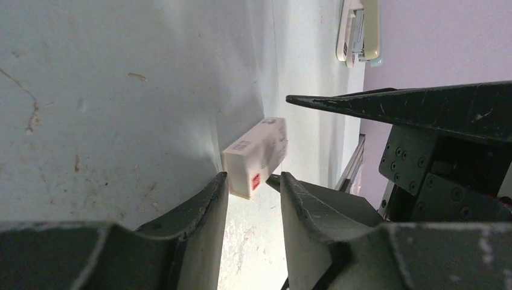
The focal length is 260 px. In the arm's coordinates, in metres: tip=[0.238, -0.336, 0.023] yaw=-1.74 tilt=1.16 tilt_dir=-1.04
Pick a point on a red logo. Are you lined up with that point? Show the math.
Red logo: pixel (256, 177)
Spot straight below the gripper: (248, 175)
Offset right in the image ≈ 0.007 m
Offset up in the image ≈ -0.003 m
Image right, in the arm's axes = (cos(yaw), sin(yaw)) = (cos(-1.74), sin(-1.74)) = (-0.168, -0.986)
Image up, in the arm's axes = (-sin(yaw), cos(yaw)) = (0.986, -0.168)
Move = offset right × image right + offset up × image up = 0.007 × (-0.168, -0.986) + (-0.003) × (0.986, -0.168) = (-0.004, -0.006) m
Target = tip + move = (0.238, -0.336) + (-0.004, -0.006) = (0.234, -0.342) m
Distance to move = √((-0.004)² + (-0.006)²) = 0.007 m
Lined up (within 0.02 m)? 0.007 < 0.02, so yes
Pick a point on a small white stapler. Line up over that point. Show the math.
Small white stapler: pixel (358, 46)
Spot straight below the gripper: (248, 175)
Offset right in the image ≈ 0.248 m
Offset up in the image ≈ 0.095 m
Image right, in the arm's axes = (cos(yaw), sin(yaw)) = (cos(-1.74), sin(-1.74)) = (-0.168, -0.986)
Image up, in the arm's axes = (-sin(yaw), cos(yaw)) = (0.986, -0.168)
Move = offset right × image right + offset up × image up = 0.248 × (-0.168, -0.986) + 0.095 × (0.986, -0.168) = (0.052, -0.260) m
Target = tip + move = (0.238, -0.336) + (0.052, -0.260) = (0.290, -0.596) m
Distance to move = √(0.052² + (-0.260)²) = 0.265 m
Lined up before the move (within 0.02 m)? 0.265 ≥ 0.02, so no
